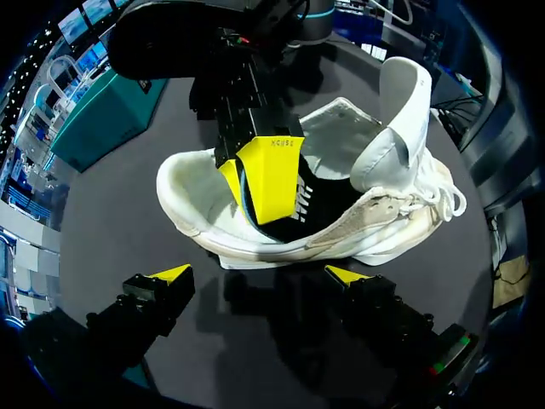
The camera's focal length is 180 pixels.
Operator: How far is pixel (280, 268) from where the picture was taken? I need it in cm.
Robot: Approx. 17.1 cm.
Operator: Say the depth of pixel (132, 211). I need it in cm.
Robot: Approx. 22.0 cm.
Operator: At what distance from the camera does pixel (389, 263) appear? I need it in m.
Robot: Approx. 0.154 m.
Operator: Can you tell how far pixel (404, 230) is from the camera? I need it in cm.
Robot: Approx. 11.6 cm.
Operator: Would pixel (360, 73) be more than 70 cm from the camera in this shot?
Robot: No.
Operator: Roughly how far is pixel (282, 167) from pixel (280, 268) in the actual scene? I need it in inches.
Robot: Approx. 4.9 in.
